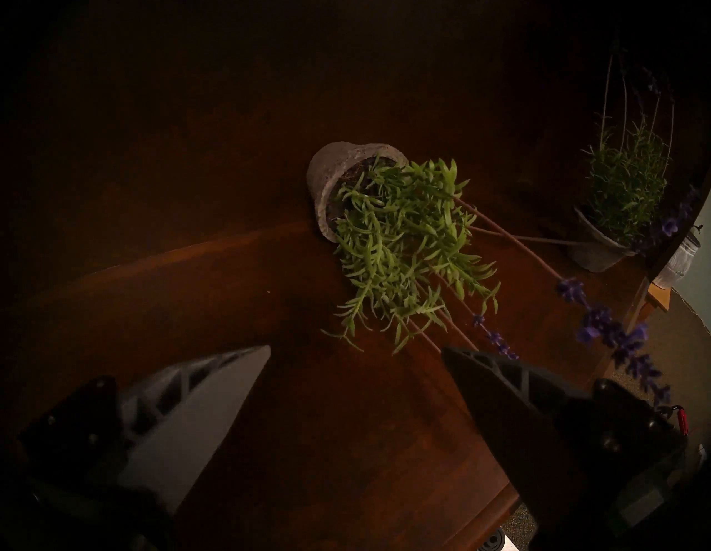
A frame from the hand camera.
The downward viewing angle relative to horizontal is 44 deg.
